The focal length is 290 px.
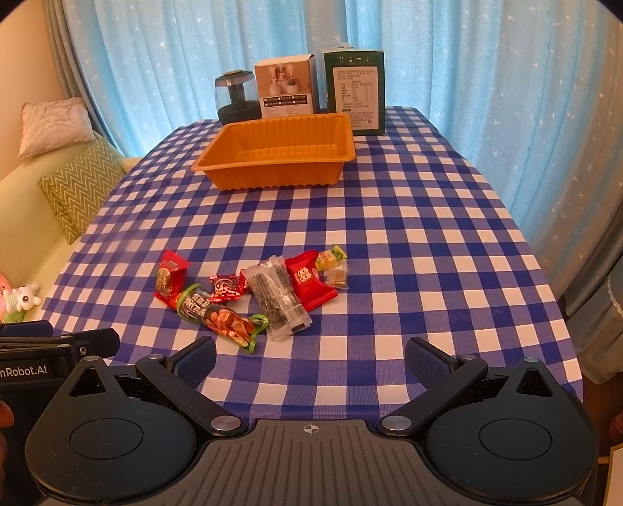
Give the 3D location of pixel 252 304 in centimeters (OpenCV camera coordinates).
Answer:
(-6.9, 4.1, 33.3)

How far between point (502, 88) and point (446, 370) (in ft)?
3.170

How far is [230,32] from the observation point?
0.734 m

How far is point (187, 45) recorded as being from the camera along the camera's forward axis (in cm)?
79.9

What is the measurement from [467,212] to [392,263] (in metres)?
0.177

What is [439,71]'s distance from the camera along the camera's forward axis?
2.275 ft

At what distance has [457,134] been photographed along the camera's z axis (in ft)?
2.681

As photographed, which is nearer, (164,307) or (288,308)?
(288,308)

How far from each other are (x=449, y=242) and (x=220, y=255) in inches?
12.56

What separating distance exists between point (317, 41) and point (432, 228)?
681mm

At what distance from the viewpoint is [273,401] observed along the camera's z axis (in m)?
0.252

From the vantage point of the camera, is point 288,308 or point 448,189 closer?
point 288,308

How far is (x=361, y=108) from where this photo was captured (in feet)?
1.857

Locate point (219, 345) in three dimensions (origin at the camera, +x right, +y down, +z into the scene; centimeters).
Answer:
(-10.0, 8.3, 29.9)

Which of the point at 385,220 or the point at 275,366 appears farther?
the point at 385,220

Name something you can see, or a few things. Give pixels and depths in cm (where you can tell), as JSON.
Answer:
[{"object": "small yellow-green sweet", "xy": [331, 259], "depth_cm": 35.1}, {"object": "green carton", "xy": [354, 93], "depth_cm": 54.1}, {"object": "red pack", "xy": [310, 284], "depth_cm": 31.6}, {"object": "orange tray", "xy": [280, 156]}]

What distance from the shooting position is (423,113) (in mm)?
791

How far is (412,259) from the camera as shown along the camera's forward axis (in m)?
0.356
